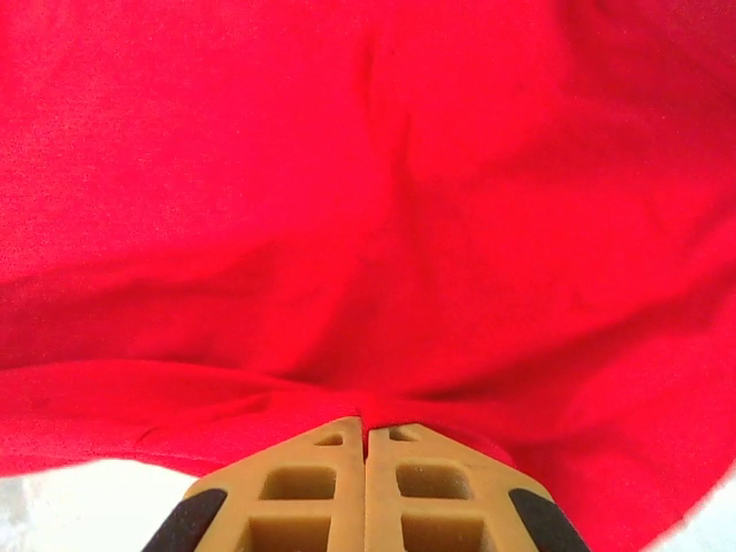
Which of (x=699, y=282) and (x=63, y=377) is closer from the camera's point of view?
(x=699, y=282)

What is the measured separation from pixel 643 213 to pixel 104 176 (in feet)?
0.834

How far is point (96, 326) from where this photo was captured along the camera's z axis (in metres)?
0.240

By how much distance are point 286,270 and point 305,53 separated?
0.099m

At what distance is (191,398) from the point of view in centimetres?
21.4

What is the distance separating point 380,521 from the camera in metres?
0.057

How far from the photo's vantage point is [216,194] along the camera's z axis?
0.219 meters

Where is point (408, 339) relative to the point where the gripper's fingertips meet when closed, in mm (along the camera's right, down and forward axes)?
(18, -6, 100)

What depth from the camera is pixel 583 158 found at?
0.172 m

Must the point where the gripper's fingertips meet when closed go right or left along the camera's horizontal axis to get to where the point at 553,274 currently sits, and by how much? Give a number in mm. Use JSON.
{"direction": "right", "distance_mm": 73}

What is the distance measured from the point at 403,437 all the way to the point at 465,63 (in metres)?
0.158

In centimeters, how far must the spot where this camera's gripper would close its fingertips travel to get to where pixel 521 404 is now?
10.5

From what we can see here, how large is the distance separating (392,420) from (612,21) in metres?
0.166

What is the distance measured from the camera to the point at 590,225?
173 millimetres

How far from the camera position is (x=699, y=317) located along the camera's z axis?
15.9 cm

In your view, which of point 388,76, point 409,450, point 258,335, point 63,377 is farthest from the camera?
point 63,377

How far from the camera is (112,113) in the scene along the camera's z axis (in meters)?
0.238

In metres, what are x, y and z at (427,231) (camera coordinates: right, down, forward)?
(0.026, -0.017, 0.190)

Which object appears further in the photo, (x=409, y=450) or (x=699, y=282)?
(x=699, y=282)

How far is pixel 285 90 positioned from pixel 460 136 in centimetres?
8.4

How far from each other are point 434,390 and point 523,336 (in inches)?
1.66

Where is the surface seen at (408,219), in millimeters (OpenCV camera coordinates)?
(18, -23, 190)

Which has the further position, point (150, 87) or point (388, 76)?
point (150, 87)

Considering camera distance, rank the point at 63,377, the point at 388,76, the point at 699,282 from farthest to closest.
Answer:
the point at 63,377
the point at 388,76
the point at 699,282

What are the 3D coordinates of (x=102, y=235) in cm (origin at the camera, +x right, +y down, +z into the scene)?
(-13.8, -2.0, 23.6)

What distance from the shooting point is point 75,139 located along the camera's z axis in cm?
24.4

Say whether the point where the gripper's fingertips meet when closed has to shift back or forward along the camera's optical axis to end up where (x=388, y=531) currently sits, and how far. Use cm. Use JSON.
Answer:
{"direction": "back", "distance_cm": 3.9}
